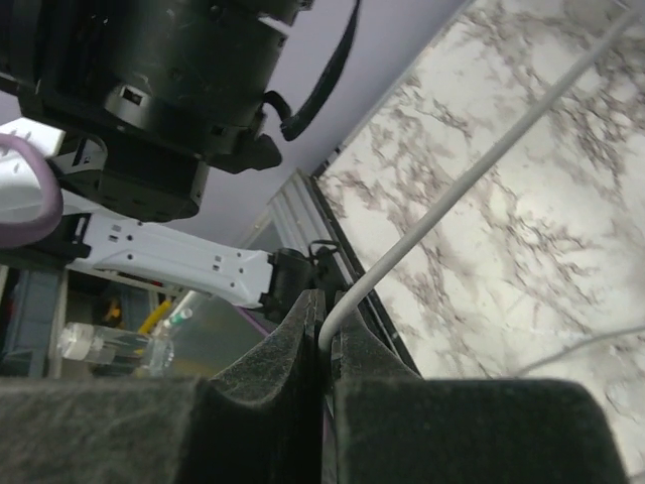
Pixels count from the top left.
Find out if the surface at (514, 222) is farther than 60 centimeters from the camera no
Guess how far the surface at (526, 227) is from the lens. 46.2 centimeters
The surface at (151, 67) or the surface at (357, 139), farther from camera? the surface at (357, 139)
How much is the distance from the surface at (526, 227) to the surface at (273, 287)? 29.3 centimeters
Is the surface at (13, 331) or is the surface at (273, 287) the farther one from the camera? the surface at (13, 331)
Find the depth of the surface at (83, 406). 3.3 centimeters
How far is the surface at (83, 406) to the surface at (357, 139)? 71.1 centimeters
how far away is the surface at (13, 331) from the surface at (151, 67) 248.0 centimeters
